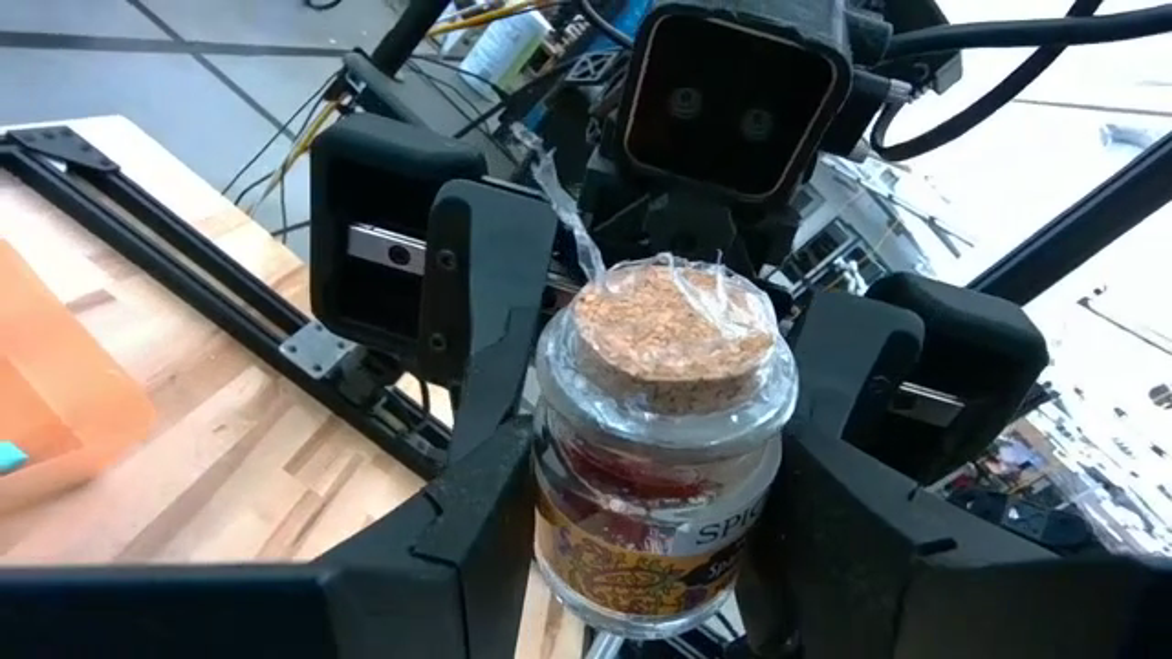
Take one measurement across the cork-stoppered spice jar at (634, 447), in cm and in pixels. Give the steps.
Physical size: about 3.7 cm
Edge pixels: (535, 445), (780, 450)
Size in pixels = sqrt((780 - 535)^2 + (450 - 445)^2) = 245 px
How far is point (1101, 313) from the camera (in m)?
3.624
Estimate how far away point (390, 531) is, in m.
0.064
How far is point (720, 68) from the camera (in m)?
0.137
